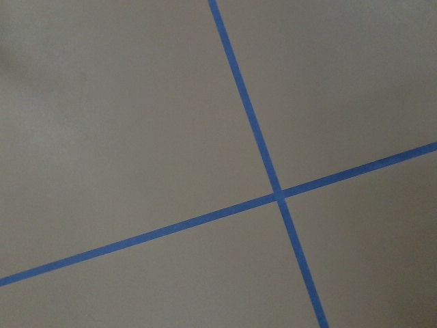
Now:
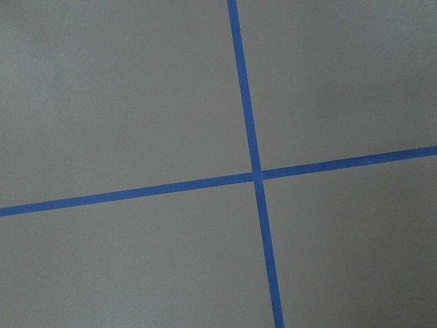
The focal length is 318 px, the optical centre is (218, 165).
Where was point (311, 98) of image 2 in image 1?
[315, 118]
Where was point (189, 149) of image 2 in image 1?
[213, 181]
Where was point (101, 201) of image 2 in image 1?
[141, 241]
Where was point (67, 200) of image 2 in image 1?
[111, 245]
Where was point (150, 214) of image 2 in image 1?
[188, 247]
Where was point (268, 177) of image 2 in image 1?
[289, 195]
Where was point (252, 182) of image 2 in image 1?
[275, 202]
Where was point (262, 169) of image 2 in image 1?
[282, 188]
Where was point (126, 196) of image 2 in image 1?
[163, 233]
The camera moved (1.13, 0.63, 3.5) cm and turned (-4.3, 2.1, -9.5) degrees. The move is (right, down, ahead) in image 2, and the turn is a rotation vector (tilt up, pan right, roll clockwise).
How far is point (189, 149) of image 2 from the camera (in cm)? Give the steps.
Match in image 1: (213, 181)
Lens distortion: small
With the camera's turn undone = (213, 181) rotated by (4.3, -2.1, 9.5) degrees = (201, 155)
Shift in x = 201 - 189 = 12 px
Pixels from centre = 201 - 218 = -17 px
Depth = (focal length * move right - pixels from centre * move ahead) / shift = (318 * 1.13 - (-17) * 3.5) / 12 = (359.34 - (-59.5)) / 12 = 418.84 / 12 = 34.9 cm
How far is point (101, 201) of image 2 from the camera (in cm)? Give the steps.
Match in image 1: (141, 241)
Lens distortion: small
With the camera's turn undone = (141, 241) rotated by (4.3, -2.1, 9.5) degrees = (120, 202)
Shift in x = 120 - 101 = 19 px
Pixels from centre = 120 - 218 = -98 px
Depth = (focal length * move right - pixels from centre * move ahead) / shift = (318 * 1.13 - (-98) * 3.5) / 19 = (359.34 - (-343)) / 19 = 702.34 / 19 = 37.0 cm
